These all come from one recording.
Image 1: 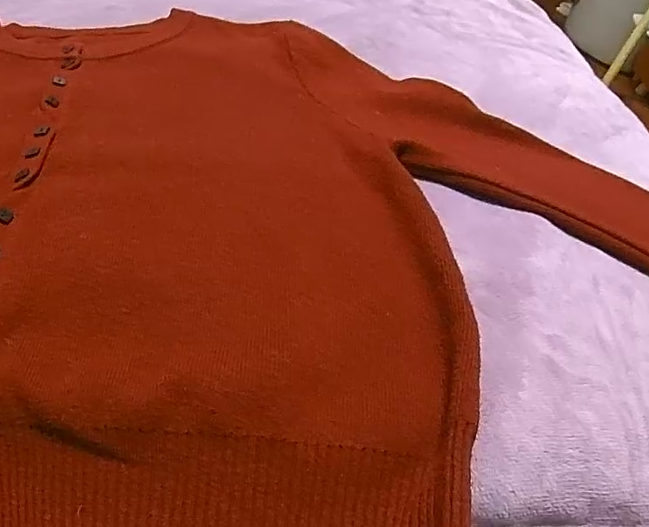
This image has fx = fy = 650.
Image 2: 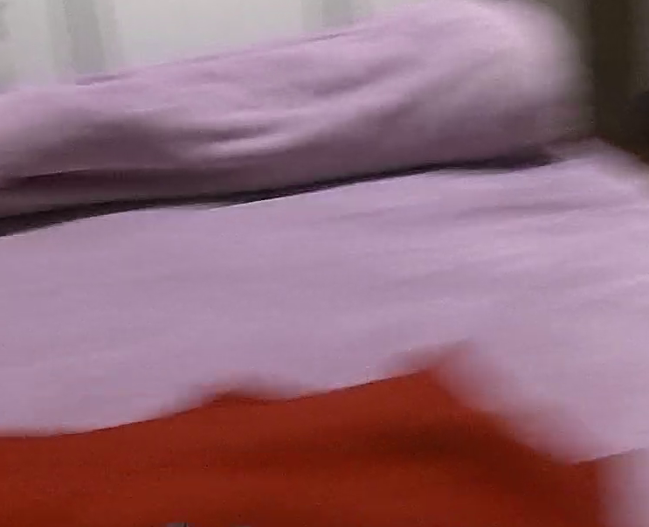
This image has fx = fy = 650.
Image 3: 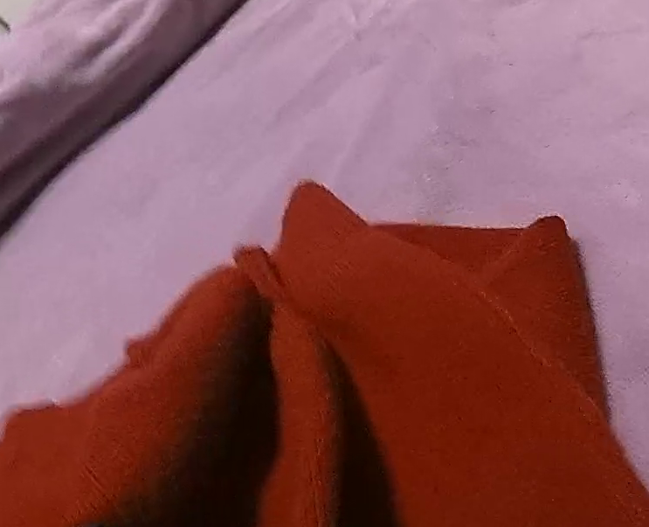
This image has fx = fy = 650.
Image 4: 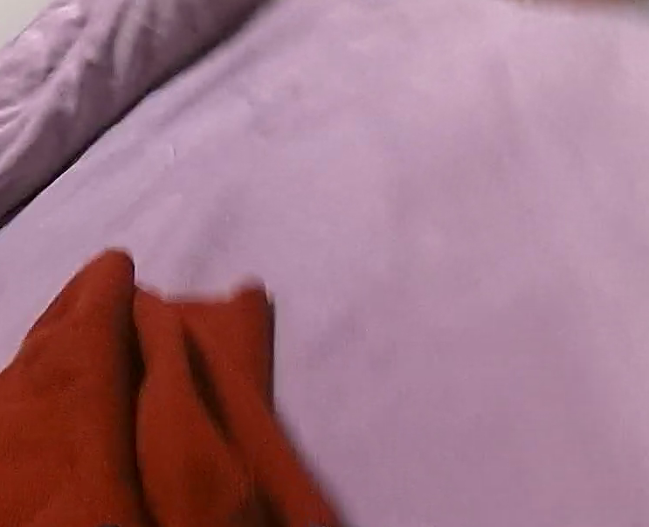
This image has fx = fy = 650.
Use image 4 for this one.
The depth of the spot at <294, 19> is 65.1 cm.
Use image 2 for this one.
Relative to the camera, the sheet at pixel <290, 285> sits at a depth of 46.8 cm.
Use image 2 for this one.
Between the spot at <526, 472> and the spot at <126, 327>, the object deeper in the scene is the spot at <126, 327>.
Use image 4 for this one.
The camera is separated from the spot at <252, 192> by 38.1 cm.
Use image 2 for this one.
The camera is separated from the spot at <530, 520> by 21.8 cm.
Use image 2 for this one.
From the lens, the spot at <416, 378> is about 30.5 cm away.
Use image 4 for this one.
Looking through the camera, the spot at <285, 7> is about 72.7 cm away.
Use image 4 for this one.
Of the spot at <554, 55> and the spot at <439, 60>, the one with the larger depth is the spot at <439, 60>.
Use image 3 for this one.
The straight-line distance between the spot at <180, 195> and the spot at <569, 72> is 25.7 cm.
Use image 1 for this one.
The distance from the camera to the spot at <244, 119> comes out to 43.1 cm.
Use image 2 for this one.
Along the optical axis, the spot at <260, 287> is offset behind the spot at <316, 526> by 23.9 cm.
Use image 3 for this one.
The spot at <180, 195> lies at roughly 41.2 cm from the camera.
